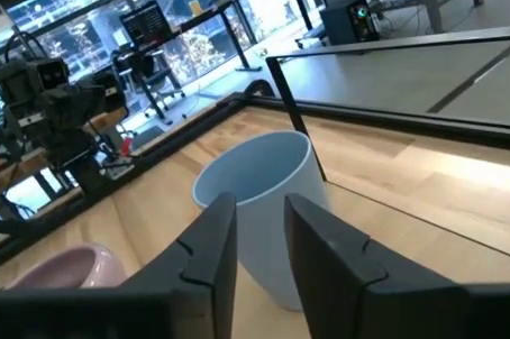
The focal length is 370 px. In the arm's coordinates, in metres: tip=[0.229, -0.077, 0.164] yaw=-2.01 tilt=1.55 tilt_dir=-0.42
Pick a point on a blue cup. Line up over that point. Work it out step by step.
Blue cup: at (253, 225)
Where the gripper would land: below the picture
Offset right in the picture ≈ -0.024 m
Offset up in the picture ≈ 0.077 m
Picture right, in the arm's axes = (cos(yaw), sin(yaw)) = (cos(-2.01), sin(-2.01)) = (-0.425, -0.905)
Picture up, in the arm's axes = (-sin(yaw), cos(yaw)) = (0.905, -0.425)
Move = offset right × picture right + offset up × picture up = -0.024 × (-0.425, -0.905) + 0.077 × (0.905, -0.425) = (0.080, -0.011) m
Goal = tip + move = (0.229, -0.077) + (0.080, -0.011) = (0.309, -0.088) m
Length of the move = √(0.080² + (-0.011)²) = 0.081 m
Lined up already (within 0.02 m)? 0.081 ≥ 0.02, so no
